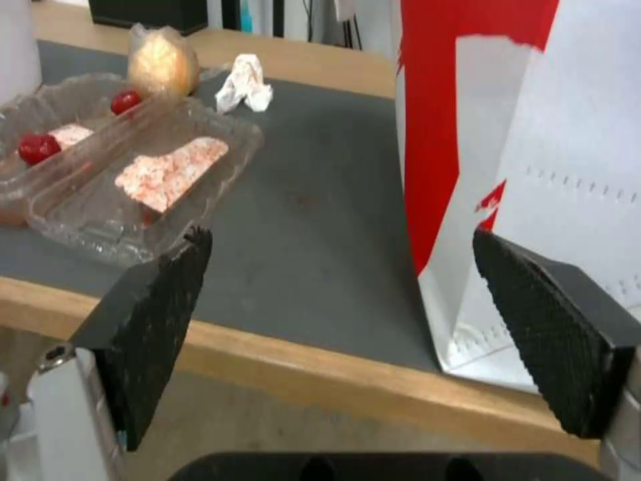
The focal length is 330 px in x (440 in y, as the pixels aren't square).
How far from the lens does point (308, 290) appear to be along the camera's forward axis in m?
0.228

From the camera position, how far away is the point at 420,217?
202 millimetres

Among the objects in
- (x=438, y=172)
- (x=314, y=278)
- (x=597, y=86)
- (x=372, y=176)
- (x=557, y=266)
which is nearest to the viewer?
(x=557, y=266)

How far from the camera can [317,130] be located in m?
0.409

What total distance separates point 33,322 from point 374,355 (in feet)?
0.733

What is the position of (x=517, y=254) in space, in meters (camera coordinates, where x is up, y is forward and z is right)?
(-0.004, 0.102, 0.063)

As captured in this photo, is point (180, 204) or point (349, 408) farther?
point (180, 204)

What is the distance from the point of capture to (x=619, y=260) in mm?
145

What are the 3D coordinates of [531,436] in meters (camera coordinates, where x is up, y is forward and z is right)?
(-0.083, 0.179, 0.118)

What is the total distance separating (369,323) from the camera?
213 mm

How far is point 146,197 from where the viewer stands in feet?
0.884

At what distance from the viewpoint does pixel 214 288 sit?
0.223 m

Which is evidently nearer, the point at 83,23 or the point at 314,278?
the point at 314,278

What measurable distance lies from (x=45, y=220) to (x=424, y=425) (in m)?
0.295

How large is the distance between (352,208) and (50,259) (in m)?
0.237

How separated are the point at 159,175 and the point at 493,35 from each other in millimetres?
260

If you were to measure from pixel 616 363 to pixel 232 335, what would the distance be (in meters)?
0.178

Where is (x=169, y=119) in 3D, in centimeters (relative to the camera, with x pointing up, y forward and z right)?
(10.4, 37.9, -17.7)

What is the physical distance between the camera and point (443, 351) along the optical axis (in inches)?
7.32

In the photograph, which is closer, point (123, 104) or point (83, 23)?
point (123, 104)

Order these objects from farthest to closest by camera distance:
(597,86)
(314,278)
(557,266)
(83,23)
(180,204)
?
1. (83,23)
2. (180,204)
3. (314,278)
4. (597,86)
5. (557,266)

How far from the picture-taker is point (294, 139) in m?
0.385

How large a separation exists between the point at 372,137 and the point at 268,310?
0.255 metres
